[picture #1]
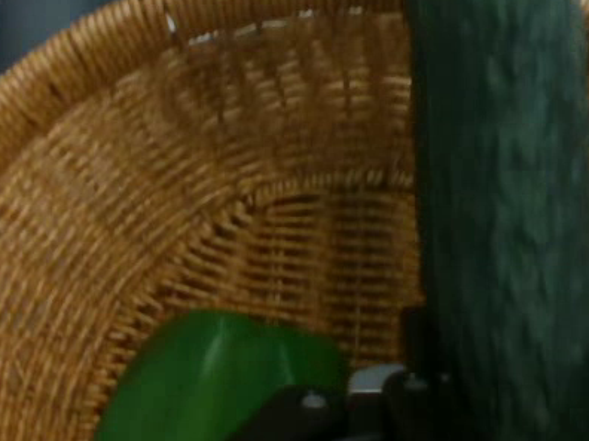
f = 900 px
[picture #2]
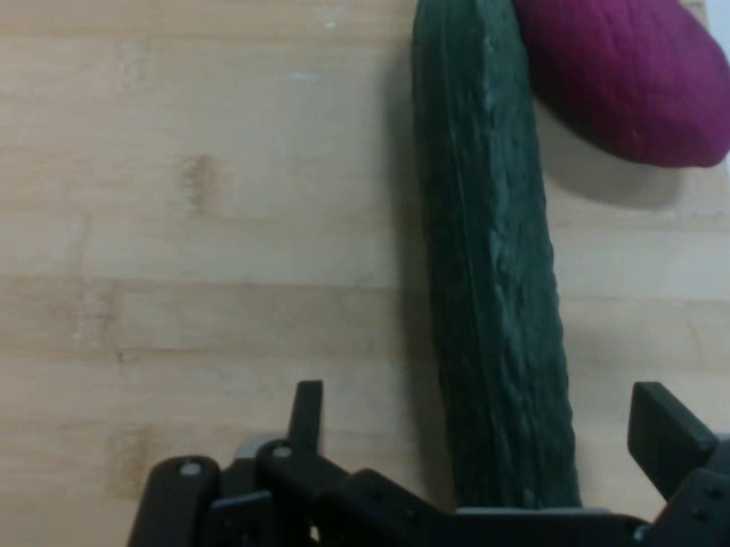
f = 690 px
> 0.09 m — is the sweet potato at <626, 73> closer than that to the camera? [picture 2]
No.
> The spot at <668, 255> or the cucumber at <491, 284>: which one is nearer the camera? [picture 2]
the cucumber at <491, 284>
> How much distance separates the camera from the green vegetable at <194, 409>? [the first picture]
About 0.226 m from the camera.
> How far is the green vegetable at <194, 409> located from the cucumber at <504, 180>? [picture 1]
They're about 0.117 m apart.
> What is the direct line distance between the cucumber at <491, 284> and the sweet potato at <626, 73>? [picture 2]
Approximately 0.083 m.
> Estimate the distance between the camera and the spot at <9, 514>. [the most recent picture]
0.216 m from the camera.
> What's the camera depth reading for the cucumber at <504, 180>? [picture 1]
0.139 m.
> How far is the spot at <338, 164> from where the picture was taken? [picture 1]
I'd say 0.281 m.
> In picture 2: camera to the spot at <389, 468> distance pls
The camera is 0.219 m from the spot at <389, 468>.
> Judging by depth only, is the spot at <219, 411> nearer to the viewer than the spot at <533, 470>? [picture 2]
No.
